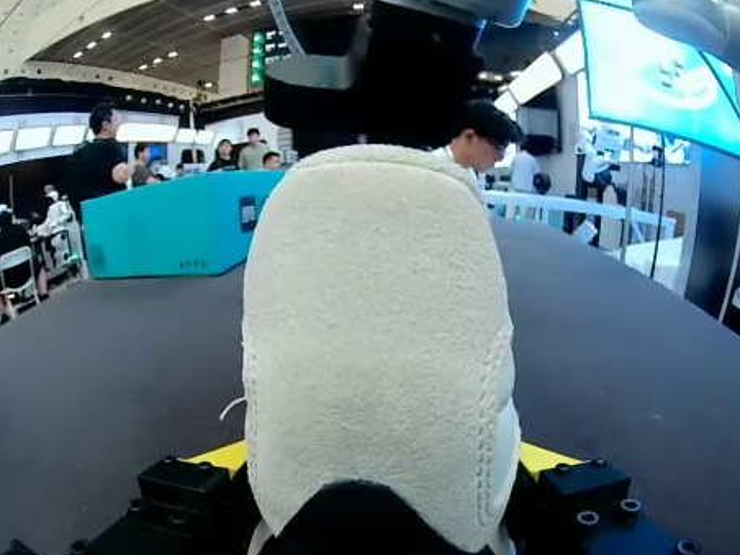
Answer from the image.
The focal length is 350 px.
The spot at pixel x=115, y=331 is at a depth of 27.2 centimetres.
The spot at pixel x=531, y=408 lies at roughly 16.8 centimetres from the camera.
The direct distance between the spot at pixel x=531, y=408 and the spot at pixel x=416, y=254 works out to 15.3 centimetres.
The Euclidean distance from the spot at pixel x=115, y=331 to the spot at pixel x=616, y=138 measures 338.0 centimetres.
The depth of the spot at pixel x=161, y=99 is 586.5 centimetres.
In camera coordinates, the spot at pixel x=272, y=102 has a depth of 17.0 centimetres.
Looking at the spot at pixel x=416, y=254 and the spot at pixel x=207, y=220, what sits nearer the lens is the spot at pixel x=416, y=254.
Seen from the camera, the spot at pixel x=616, y=138 lies at a depth of 228.7 centimetres.
